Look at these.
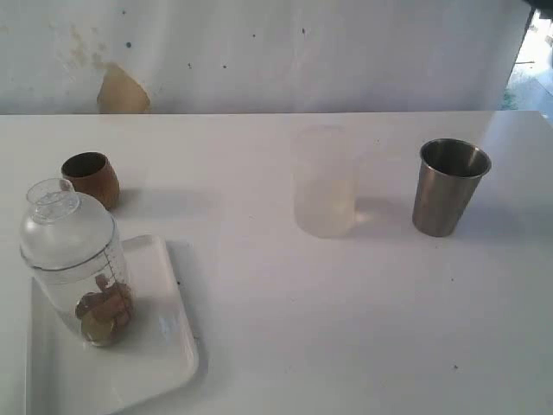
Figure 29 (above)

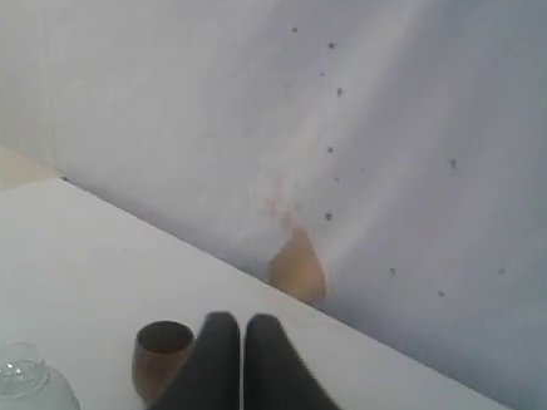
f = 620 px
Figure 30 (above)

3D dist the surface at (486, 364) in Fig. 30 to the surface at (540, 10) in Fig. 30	43 cm
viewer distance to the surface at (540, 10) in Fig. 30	66 cm
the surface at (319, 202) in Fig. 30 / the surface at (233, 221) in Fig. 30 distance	17 cm
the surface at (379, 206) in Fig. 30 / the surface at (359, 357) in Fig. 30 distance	21 cm
